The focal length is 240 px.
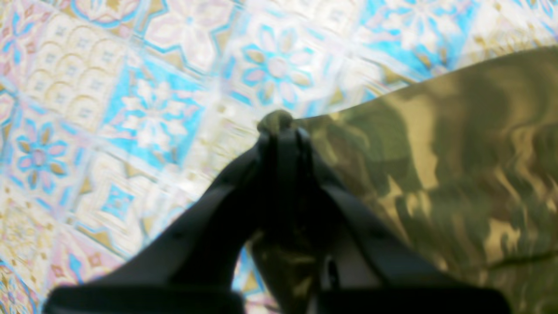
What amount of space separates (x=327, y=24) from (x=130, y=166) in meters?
0.221

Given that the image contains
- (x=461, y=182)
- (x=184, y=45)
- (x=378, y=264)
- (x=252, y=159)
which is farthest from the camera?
(x=184, y=45)

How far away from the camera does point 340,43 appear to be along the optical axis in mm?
198

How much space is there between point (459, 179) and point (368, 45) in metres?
0.124

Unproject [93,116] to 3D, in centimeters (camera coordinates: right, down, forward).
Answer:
(-18.6, -4.2, 23.0)

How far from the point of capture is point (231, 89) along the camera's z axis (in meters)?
0.213

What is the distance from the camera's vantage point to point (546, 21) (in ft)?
0.561

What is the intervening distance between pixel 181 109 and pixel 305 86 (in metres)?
0.116

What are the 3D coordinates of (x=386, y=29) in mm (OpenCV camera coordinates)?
(83, -106, 191)

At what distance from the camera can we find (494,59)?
163mm

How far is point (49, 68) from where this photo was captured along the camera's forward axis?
0.235 metres

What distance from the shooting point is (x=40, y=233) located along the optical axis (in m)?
0.240

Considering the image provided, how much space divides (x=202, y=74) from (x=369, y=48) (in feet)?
0.480

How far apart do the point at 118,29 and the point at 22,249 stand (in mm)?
249

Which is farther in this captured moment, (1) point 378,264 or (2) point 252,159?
(2) point 252,159

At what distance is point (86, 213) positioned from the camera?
0.764ft

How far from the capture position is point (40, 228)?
9.44 inches

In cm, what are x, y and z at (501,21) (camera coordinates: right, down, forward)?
(16.6, -10.5, 17.6)

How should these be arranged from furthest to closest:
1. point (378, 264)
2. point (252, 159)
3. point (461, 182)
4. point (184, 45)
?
1. point (184, 45)
2. point (461, 182)
3. point (252, 159)
4. point (378, 264)

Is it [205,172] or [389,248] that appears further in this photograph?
[205,172]

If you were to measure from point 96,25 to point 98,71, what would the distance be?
4.4 centimetres

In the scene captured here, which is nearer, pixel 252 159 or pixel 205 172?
pixel 252 159

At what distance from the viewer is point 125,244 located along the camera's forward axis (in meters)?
0.229
